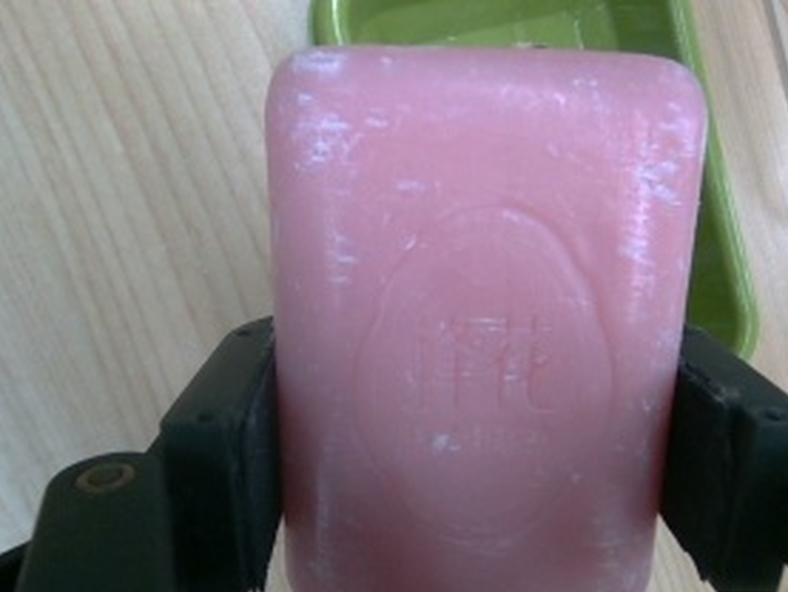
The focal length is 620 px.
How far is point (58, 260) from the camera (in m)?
0.157
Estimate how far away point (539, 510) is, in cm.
7.3
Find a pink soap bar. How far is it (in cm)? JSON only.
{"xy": [482, 172], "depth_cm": 6.4}
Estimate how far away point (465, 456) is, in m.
0.071
